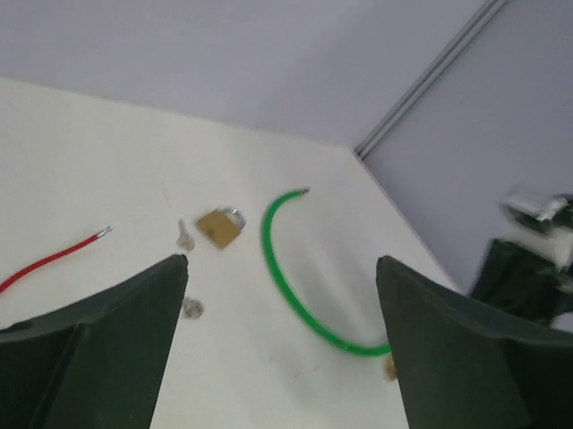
is the gripper right of the brass padlock seen at (221, 225)
Write 1 for yes and 0 for no. 1
How far must you still advance to be level with the brass padlock seen at (221, 225)? In millimeters, please. approximately 205 millimeters
